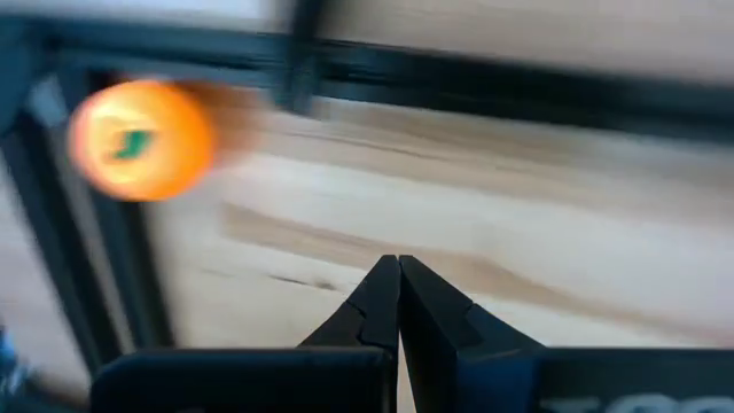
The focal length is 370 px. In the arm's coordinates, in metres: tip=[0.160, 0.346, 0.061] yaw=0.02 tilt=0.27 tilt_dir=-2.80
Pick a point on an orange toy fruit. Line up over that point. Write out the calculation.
Orange toy fruit: at (141, 130)
Spot straight below the gripper: (430, 190)
Error right in the picture ≈ -0.107 m
Error up in the picture ≈ 0.033 m
Picture right, in the arm's axes = (cos(yaw), sin(yaw)) = (cos(0.02), sin(0.02)) = (1.000, 0.020)
Picture up, in the arm's axes = (-sin(yaw), cos(yaw)) = (-0.020, 1.000)
Move = error right · picture right + error up · picture up = -0.107 · (1.000, 0.020) + 0.033 · (-0.020, 1.000) = (-0.108, 0.031) m
New position = tip + move = (0.160, 0.346) + (-0.108, 0.031) = (0.052, 0.377) m
Distance to move = √((-0.108)² + 0.031²) = 0.112 m
Lined up before the move (within 0.02 m)? 0.112 ≥ 0.02, so no
